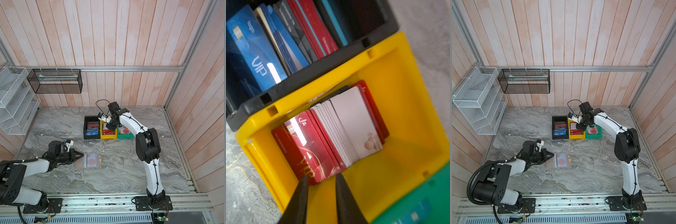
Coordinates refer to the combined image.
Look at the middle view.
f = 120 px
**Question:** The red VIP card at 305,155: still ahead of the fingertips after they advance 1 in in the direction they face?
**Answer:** yes

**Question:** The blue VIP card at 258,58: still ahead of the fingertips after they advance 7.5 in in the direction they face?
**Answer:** no

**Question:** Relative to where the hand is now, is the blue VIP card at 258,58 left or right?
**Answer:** left

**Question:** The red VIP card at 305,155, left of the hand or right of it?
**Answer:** left

